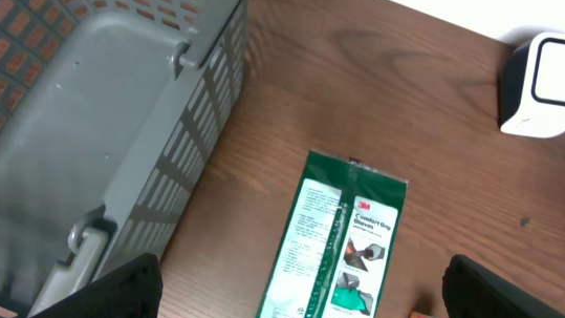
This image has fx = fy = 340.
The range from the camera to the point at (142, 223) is 24.8 centimeters.
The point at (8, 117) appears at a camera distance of 41.5 centimeters.
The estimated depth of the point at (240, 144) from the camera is 45.9 centimeters.
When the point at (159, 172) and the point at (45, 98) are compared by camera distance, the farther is the point at (45, 98).
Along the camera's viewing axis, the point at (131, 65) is 45.6 centimeters out.
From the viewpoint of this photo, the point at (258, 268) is 42.2 centimeters away.
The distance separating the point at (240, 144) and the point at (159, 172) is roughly 22.4 centimeters.
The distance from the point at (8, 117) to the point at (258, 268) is 34.6 centimeters.
